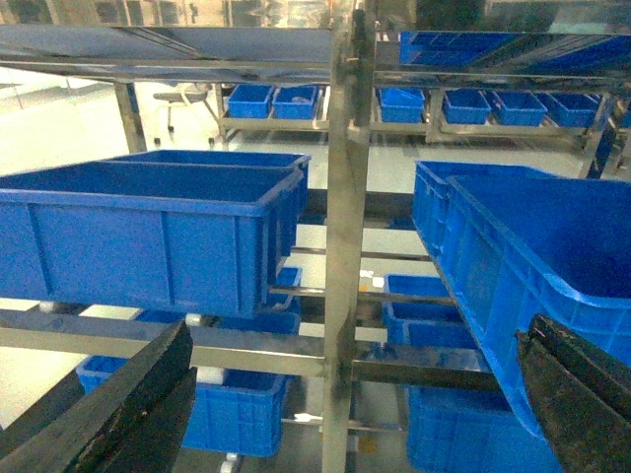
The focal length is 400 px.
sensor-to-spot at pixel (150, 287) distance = 0.559 m
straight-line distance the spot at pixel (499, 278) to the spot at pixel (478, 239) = 0.097 m
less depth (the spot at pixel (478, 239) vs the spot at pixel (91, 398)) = the spot at pixel (91, 398)
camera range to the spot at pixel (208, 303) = 0.559 m
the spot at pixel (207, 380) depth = 0.783 m
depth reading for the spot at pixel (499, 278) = 0.457 m
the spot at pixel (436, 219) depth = 0.811 m
